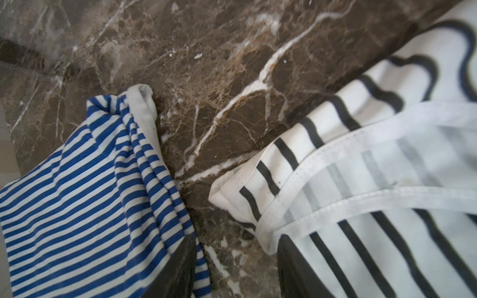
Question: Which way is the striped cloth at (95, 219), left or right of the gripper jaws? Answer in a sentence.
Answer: I'd say left.

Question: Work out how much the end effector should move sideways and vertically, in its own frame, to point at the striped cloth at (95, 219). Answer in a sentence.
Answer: The gripper should go 12.5 centimetres left and 3.1 centimetres down.

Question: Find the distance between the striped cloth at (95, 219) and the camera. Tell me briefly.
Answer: 14.8 centimetres from the camera.

